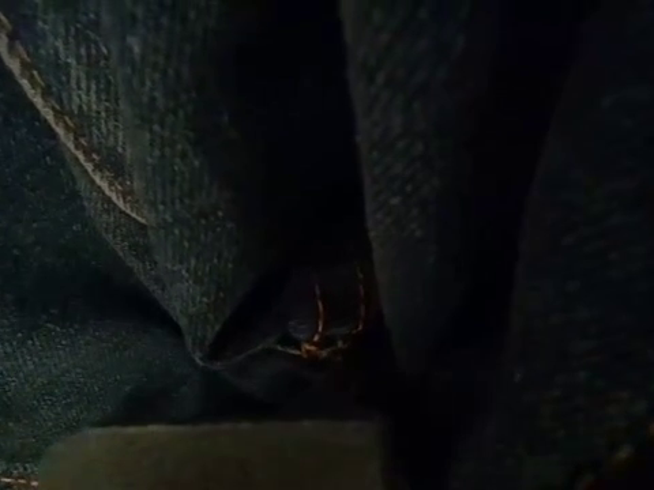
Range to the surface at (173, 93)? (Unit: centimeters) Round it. Roughly 7 centimeters from the viewpoint.
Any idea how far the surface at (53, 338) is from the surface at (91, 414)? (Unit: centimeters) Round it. Best guess: 2 centimeters.
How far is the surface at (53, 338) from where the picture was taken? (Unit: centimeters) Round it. 11 centimeters, roughly.
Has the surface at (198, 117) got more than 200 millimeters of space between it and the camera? No
